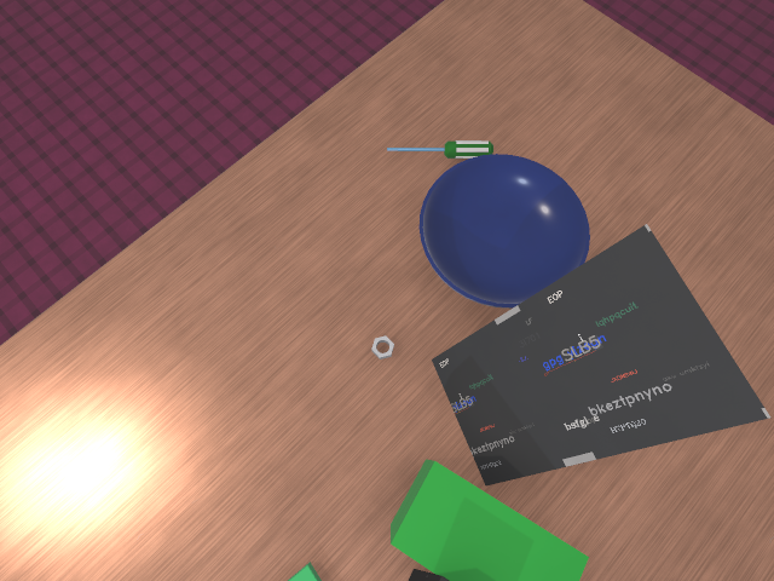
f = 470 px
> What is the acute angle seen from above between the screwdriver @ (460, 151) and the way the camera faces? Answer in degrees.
Approx. 88 deg.
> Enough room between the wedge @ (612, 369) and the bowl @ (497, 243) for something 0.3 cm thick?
Yes.
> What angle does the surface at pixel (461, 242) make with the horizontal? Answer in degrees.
Approx. 0 deg.
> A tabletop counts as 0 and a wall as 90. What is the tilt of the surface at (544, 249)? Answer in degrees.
Approx. 27 deg.
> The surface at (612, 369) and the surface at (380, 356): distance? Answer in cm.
Approx. 17.2 cm.
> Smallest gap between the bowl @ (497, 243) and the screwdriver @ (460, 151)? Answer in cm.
Approx. 2.3 cm.
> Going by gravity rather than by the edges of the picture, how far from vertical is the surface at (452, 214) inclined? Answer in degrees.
Approx. 60 deg.
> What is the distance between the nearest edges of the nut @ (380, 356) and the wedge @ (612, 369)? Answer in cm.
Approx. 3.2 cm.
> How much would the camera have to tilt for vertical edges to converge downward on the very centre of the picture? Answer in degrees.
Approx. 19 deg.
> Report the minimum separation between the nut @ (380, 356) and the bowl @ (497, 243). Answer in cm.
Approx. 6.3 cm.
